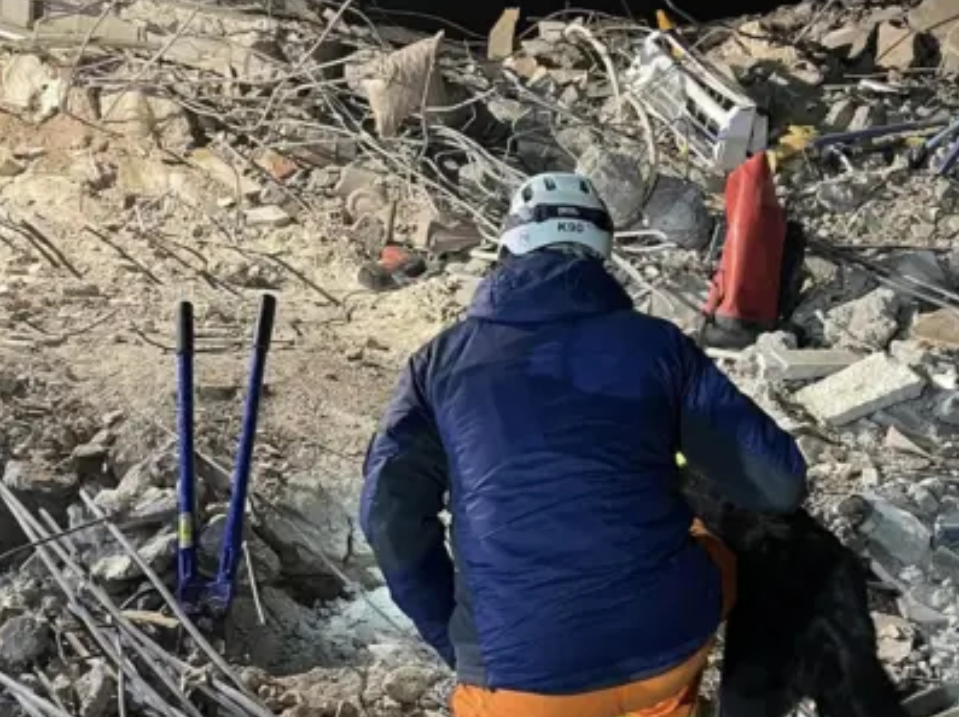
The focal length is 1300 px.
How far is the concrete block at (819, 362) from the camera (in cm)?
487.5
